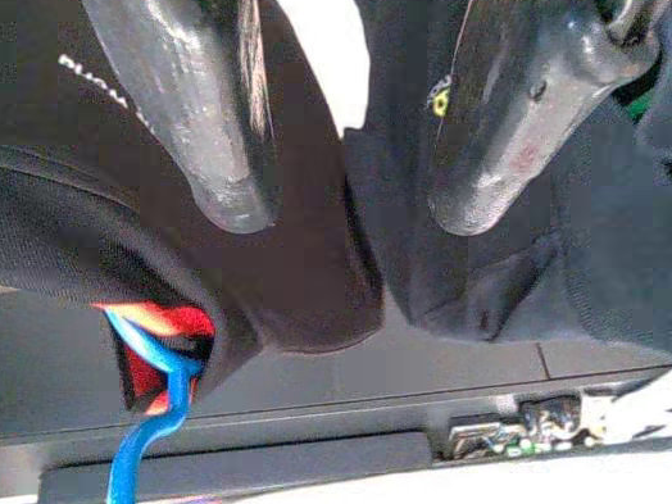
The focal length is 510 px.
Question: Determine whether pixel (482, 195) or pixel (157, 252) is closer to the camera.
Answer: pixel (482, 195)

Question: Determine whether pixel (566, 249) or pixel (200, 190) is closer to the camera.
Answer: pixel (200, 190)

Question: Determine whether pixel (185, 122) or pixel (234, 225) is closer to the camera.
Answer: pixel (185, 122)

